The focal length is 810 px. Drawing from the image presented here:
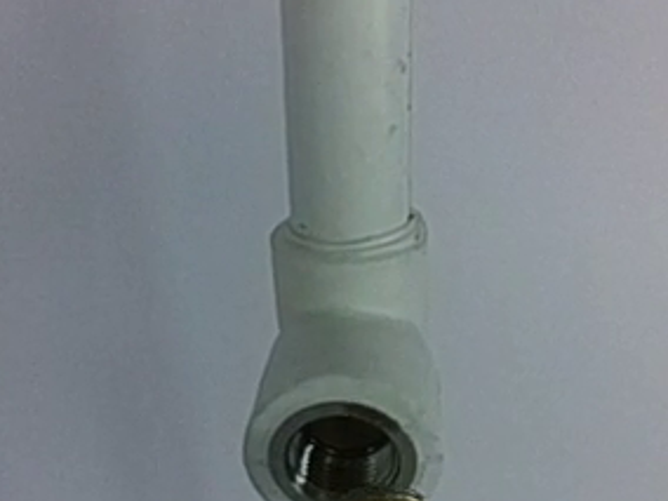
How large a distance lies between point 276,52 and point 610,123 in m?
0.231

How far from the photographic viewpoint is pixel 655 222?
21.27 inches

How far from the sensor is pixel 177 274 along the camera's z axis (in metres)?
0.542

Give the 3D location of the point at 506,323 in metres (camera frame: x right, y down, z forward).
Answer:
(0.119, 0.049, 0.547)

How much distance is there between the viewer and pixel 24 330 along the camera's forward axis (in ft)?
1.789

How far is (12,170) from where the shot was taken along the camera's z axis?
0.534m

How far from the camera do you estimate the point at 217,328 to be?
1.791 ft

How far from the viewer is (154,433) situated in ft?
1.815

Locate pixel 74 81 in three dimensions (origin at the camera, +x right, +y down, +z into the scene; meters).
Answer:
(-0.176, -0.118, 0.529)

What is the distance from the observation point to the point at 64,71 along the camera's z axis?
52.8cm

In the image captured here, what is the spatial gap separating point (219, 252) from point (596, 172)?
0.261m

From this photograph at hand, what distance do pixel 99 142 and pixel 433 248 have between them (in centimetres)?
23.7

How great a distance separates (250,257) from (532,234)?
7.53 inches

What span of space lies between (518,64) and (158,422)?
0.349 m

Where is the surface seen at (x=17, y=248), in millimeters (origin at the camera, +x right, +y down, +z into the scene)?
(-221, -5, 539)

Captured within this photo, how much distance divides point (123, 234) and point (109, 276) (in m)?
0.031

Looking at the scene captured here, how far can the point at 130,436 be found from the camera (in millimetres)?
553

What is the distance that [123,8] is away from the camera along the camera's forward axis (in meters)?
0.525
